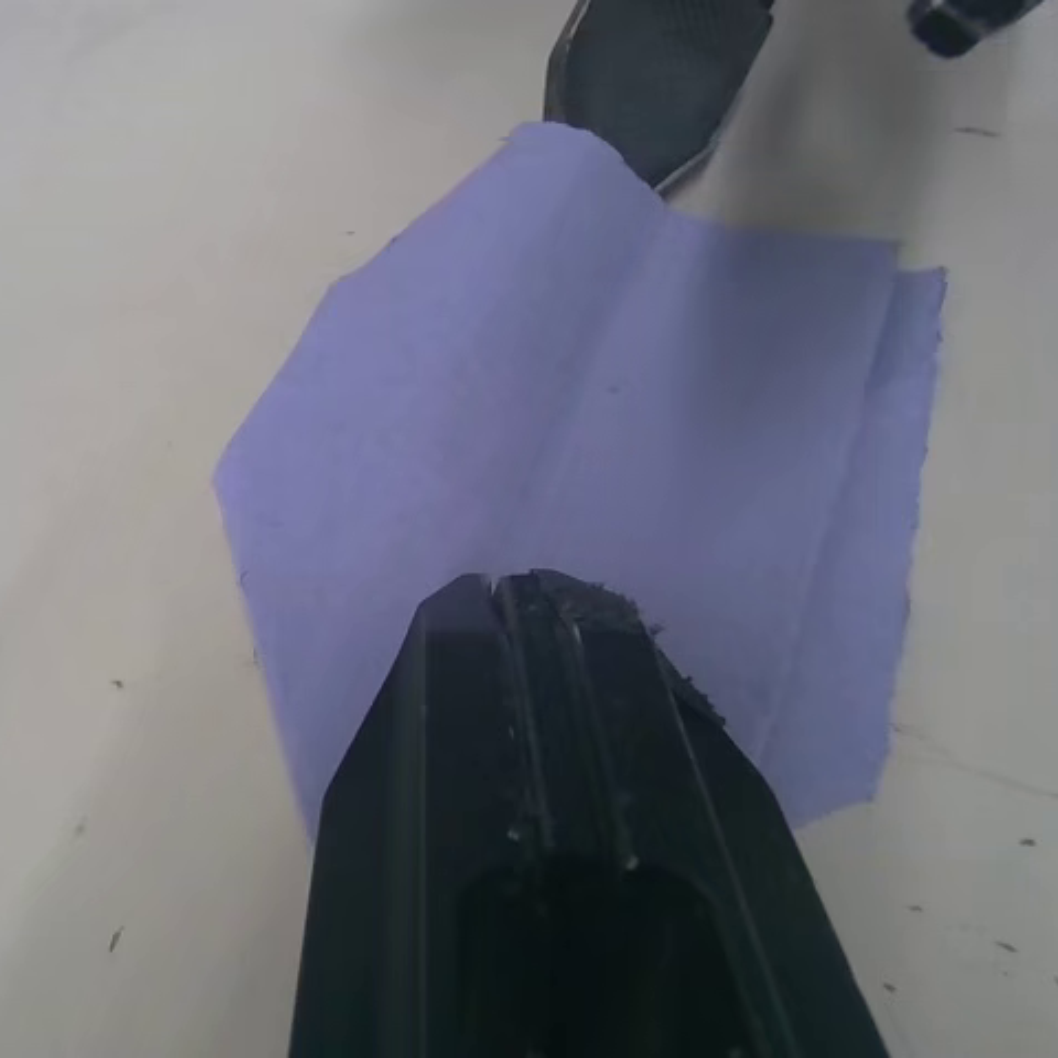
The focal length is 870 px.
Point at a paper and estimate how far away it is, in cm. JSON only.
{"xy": [583, 380], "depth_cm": 11.4}
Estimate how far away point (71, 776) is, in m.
0.097
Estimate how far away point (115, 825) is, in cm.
9.4
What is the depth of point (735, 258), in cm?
12.5
